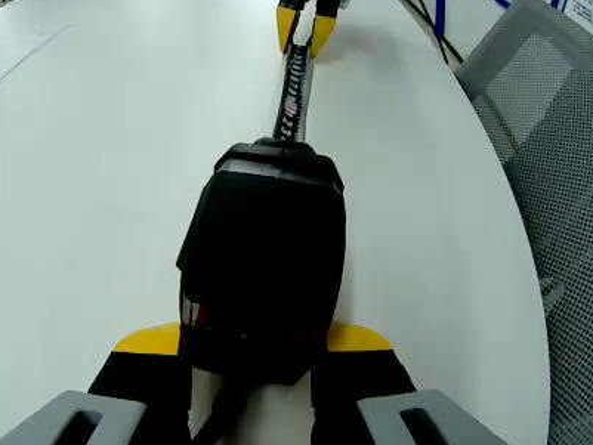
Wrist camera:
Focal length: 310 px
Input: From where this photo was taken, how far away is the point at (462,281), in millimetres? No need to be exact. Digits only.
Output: 173
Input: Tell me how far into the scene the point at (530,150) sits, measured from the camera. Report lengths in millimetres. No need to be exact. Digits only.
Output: 246
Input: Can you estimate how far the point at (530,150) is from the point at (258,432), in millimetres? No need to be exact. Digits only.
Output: 325
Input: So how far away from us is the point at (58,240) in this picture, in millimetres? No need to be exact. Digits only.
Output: 150
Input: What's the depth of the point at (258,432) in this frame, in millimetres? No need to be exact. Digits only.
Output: 115
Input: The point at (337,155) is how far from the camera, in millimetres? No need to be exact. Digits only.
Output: 219
